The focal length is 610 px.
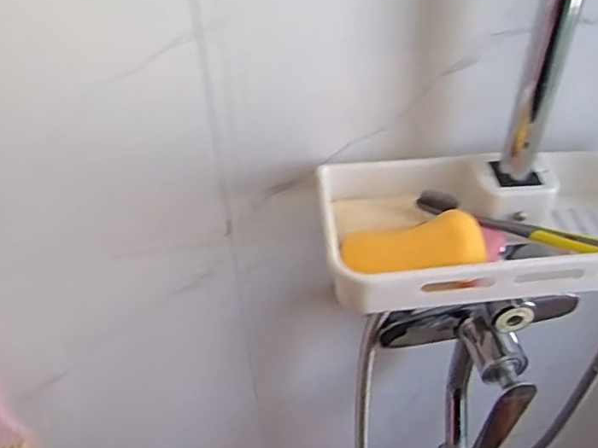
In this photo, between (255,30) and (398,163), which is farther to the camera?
(398,163)

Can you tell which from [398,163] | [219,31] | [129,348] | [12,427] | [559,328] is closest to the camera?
[219,31]

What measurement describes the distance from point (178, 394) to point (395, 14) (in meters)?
0.909

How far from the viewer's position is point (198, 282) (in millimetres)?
530

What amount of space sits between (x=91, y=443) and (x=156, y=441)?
0.336ft

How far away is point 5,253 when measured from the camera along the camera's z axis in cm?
47.5

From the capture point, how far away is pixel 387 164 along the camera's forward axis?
42.3 centimetres

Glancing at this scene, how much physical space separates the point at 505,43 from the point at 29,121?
12.20 inches

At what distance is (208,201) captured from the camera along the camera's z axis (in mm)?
464

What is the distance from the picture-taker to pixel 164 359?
1.119m

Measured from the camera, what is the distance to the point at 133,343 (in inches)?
43.58

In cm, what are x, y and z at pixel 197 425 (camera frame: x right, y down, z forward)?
(-17.3, 35.7, 114.3)

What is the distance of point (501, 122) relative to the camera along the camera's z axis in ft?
1.391

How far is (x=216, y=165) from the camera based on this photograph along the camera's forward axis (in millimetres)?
441

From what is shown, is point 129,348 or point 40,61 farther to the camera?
point 129,348

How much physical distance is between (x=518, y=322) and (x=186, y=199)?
0.857 ft

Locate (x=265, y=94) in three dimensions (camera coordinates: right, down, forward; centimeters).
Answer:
(-2.1, -8.7, 41.3)

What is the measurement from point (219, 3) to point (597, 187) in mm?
301

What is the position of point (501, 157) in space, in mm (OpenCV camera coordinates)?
(143, -47, 413)

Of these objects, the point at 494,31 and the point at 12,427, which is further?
the point at 12,427

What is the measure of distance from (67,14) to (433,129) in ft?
0.789

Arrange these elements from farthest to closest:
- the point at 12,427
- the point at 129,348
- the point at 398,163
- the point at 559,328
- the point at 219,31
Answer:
the point at 129,348 → the point at 559,328 → the point at 12,427 → the point at 398,163 → the point at 219,31

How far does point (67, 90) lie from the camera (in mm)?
398
